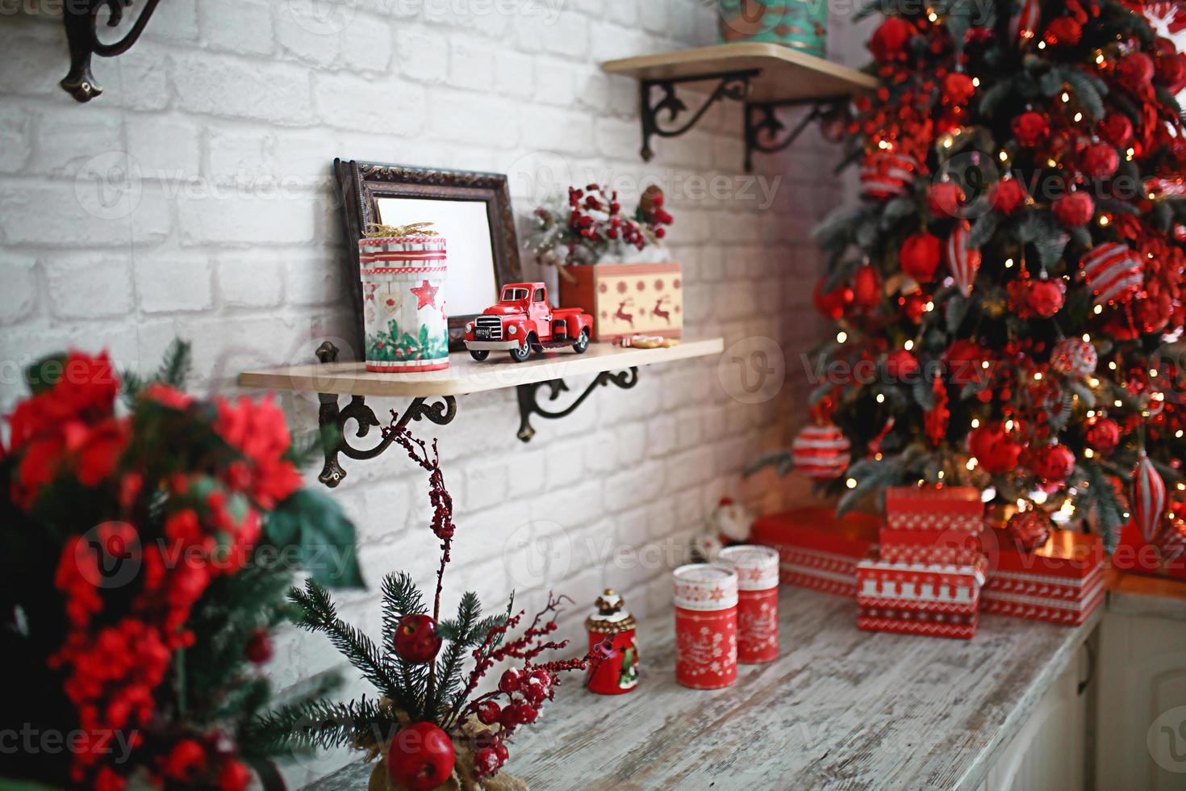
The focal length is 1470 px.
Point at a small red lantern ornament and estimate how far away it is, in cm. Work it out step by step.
Position in the image: (612, 646)
Edges: (610, 588), (615, 694)
Apparent span = √((615 − 610)² + (694 − 588)²) = 106 px
True span ≈ 13.8 cm
Distance = focal length × true span ÷ apparent span = 1470 × 13.8 ÷ 106 = 191.4 cm
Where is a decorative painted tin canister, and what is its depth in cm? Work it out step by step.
Position in the image: (405, 303)
Edges: (400, 236), (408, 371)
Apparent span = √((408 − 400)² + (371 − 236)²) = 135 px
True span ≈ 14.5 cm
Distance = focal length × true span ÷ apparent span = 1470 × 14.5 ÷ 135 = 157.9 cm
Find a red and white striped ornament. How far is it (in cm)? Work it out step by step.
Position in the image: (1148, 498)
Edges: (1143, 451), (1150, 541)
Apparent span = √((1150 − 1143)² + (541 − 451)²) = 90 px
True span ≈ 13.1 cm
Distance = focal length × true span ÷ apparent span = 1470 × 13.1 ÷ 90 = 214.0 cm
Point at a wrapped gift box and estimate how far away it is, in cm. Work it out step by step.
Position in the image: (819, 547)
Edges: (749, 536), (868, 553)
Apparent span = √((868 − 749)² + (553 − 536)²) = 120 px
True span ≈ 19.3 cm
Distance = focal length × true span ÷ apparent span = 1470 × 19.3 ÷ 120 = 236.4 cm
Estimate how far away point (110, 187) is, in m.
1.506
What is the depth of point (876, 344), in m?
2.328
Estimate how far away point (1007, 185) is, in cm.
213.8
